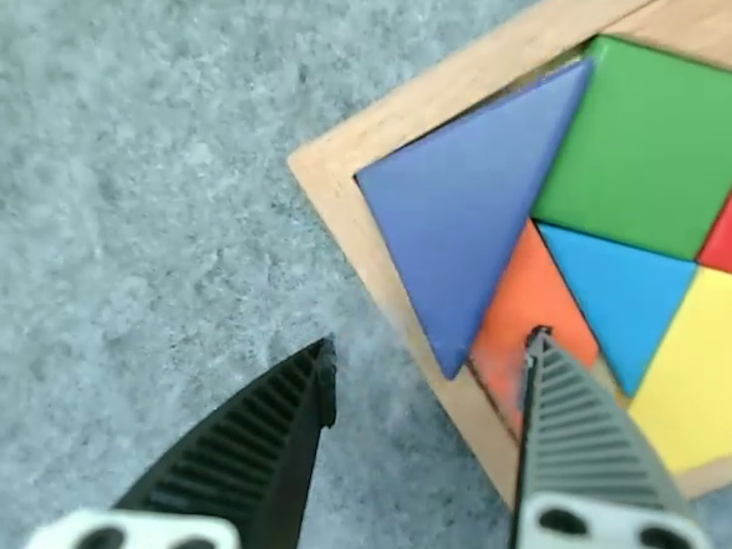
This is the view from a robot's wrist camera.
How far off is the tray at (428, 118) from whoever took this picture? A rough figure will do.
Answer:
Around 11 cm.
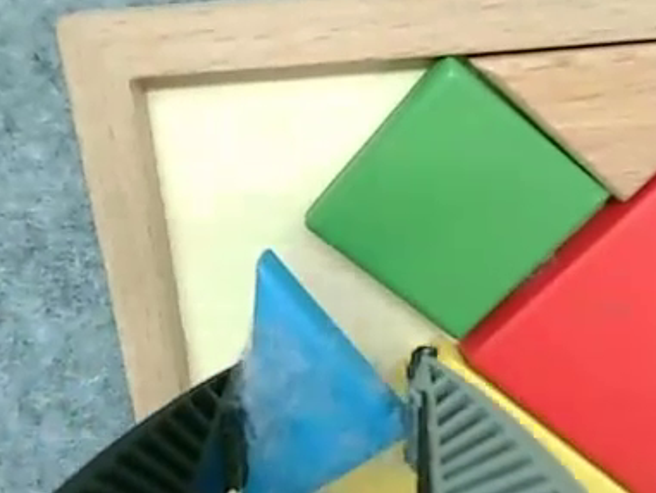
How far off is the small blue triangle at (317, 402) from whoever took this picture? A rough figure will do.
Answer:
Around 11 cm.
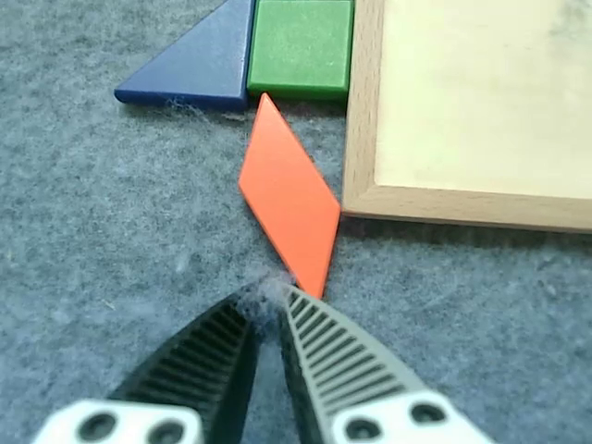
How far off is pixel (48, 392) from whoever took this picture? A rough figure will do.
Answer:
Around 14 cm.
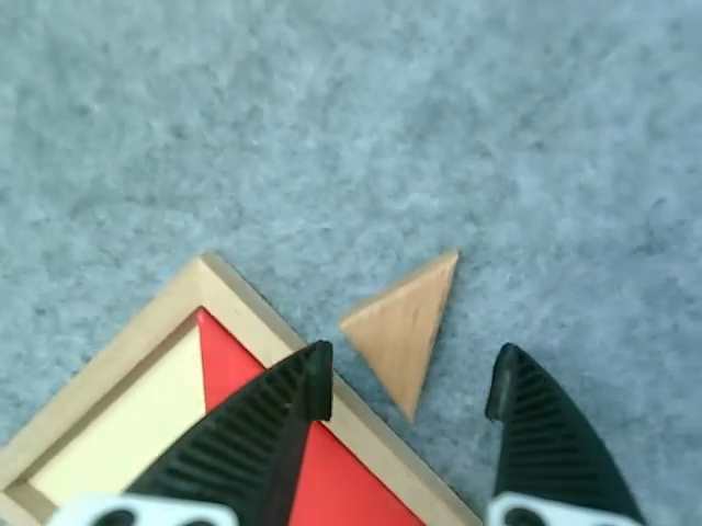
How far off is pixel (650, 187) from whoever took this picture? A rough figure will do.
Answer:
Around 11 cm.
